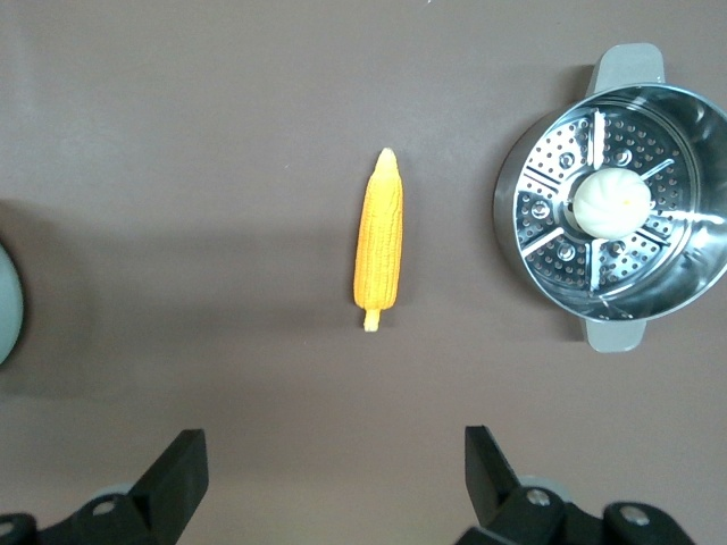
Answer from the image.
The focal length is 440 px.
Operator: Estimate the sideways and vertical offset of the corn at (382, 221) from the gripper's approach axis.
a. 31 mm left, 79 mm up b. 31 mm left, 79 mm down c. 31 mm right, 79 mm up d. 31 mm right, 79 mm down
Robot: c.
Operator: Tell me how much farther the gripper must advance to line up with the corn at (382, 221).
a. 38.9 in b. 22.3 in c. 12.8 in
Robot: c.
